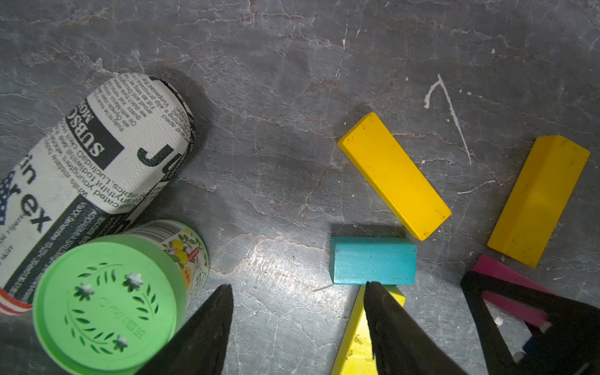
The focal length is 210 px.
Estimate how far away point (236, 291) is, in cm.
16.1
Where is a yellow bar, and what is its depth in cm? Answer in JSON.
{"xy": [540, 176], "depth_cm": 15.4}
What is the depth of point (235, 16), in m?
0.149
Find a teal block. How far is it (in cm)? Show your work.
Pixel: (365, 259)
Endpoints: (330, 260), (416, 261)
Span in pixels = sqrt((416 - 330)^2 + (261 - 260)^2) = 86 px
Physical span ≈ 6.3 cm
Distance from the camera = focal length * physical span / span in pixels = 210 * 6.3 / 86 = 15.4 cm
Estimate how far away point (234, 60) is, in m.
0.151
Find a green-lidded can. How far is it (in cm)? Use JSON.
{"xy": [115, 293], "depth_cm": 10.6}
